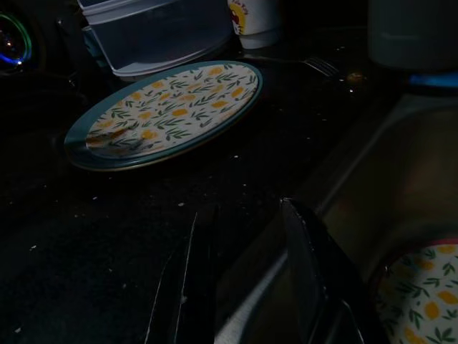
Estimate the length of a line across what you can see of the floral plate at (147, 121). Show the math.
True size ≈ 20.3 cm
Opposite edges: (69, 155), (260, 75)
Size in pixels = √((260 − 69)² + (155 − 75)²) = 207 px
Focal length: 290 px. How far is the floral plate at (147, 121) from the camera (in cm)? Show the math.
Distance from the camera = focal length × true size / size in pixels = 290 × 20.3 / 207 = 28.4 cm
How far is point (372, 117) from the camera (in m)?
0.273
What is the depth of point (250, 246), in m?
0.173
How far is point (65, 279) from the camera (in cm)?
17.1
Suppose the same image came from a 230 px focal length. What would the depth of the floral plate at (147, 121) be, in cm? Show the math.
Distance from the camera = focal length × true size / size in pixels = 230 × 20.3 / 207 = 22.6 cm
